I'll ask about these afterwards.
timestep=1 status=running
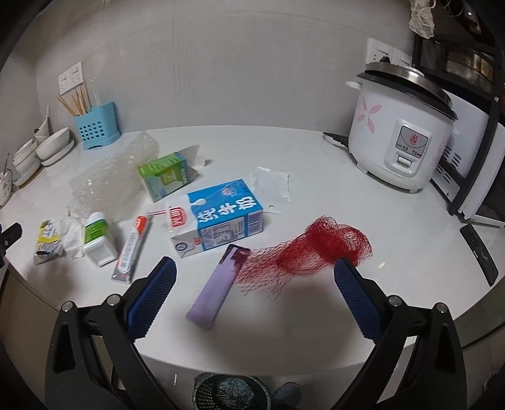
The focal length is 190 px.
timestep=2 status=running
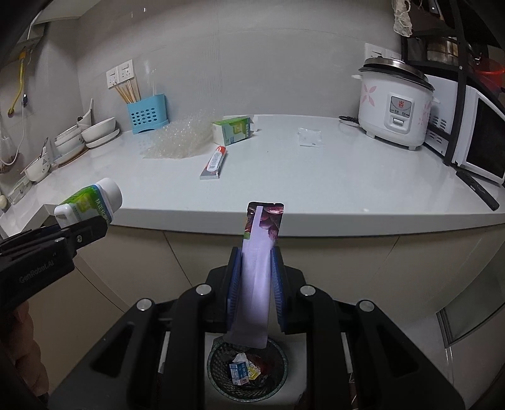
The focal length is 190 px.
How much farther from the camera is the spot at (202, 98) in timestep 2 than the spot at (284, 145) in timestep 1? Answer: 19.2cm.
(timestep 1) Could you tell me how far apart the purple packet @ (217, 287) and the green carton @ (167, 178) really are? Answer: 18.0cm.
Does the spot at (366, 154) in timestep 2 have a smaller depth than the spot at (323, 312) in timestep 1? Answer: No.
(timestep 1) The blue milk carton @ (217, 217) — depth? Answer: 20.4cm.
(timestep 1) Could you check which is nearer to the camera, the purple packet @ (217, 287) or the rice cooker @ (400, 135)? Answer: The purple packet.
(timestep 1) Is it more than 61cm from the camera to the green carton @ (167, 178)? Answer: No.
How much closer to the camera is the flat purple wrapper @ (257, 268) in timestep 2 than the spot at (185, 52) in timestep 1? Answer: 24.6cm.
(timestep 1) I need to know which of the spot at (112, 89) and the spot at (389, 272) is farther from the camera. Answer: The spot at (112, 89).
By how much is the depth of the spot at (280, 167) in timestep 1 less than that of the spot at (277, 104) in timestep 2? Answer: 26.6cm.
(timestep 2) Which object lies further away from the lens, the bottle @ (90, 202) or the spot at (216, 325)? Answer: The bottle @ (90, 202).
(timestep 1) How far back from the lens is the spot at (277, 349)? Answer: 14.1cm.
